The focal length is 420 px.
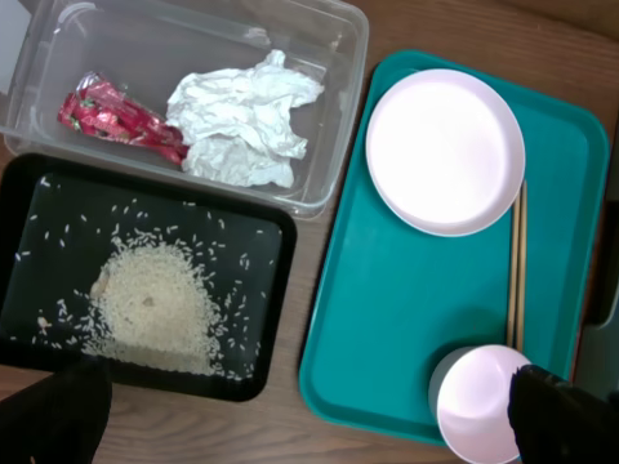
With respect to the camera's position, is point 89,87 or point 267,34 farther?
point 267,34

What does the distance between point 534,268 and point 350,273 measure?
0.22m

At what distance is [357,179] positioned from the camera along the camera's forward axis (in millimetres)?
462

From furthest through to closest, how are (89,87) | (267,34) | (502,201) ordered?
(502,201) > (267,34) > (89,87)

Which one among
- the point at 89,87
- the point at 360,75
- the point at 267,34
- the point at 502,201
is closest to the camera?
the point at 360,75

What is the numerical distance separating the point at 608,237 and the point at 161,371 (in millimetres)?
540

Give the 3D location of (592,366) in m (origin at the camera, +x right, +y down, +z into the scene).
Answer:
(0.324, 0.154, 0.472)

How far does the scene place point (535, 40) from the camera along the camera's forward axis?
514 mm

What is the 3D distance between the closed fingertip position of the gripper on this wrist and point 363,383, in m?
0.38

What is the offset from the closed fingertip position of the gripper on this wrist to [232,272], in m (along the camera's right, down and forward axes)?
(-0.079, 0.008, 0.338)

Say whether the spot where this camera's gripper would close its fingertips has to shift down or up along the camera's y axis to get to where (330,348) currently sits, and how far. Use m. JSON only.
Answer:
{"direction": "down", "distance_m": 0.090}

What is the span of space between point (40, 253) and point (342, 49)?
357 mm

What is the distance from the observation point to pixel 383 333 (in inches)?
17.94

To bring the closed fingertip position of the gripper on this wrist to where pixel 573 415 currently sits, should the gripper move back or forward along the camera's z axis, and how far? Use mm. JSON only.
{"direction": "back", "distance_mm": 22}

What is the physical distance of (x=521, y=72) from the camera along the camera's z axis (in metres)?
0.51

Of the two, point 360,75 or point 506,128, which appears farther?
point 506,128

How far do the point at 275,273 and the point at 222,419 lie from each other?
15.8cm

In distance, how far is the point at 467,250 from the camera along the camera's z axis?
1.566ft

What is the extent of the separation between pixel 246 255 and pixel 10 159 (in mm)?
248

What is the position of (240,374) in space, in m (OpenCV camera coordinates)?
(-0.071, 0.147, 0.430)

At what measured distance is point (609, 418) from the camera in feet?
0.22

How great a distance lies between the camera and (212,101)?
41.0 cm

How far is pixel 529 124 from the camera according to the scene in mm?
502

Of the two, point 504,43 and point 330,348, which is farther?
point 504,43

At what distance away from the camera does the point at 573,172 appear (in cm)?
50.8

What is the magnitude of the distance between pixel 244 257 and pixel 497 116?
331 millimetres

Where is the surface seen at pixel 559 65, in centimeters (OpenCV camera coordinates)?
(31.1, -20.8, 51.7)
